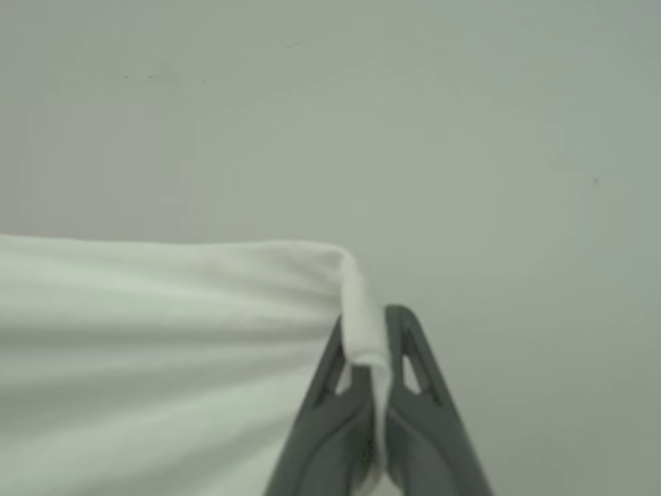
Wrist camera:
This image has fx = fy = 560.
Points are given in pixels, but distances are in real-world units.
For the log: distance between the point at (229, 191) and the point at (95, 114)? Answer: ~65 mm
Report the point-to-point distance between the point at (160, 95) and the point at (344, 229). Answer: ~102 mm
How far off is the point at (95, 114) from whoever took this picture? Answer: ~255 mm
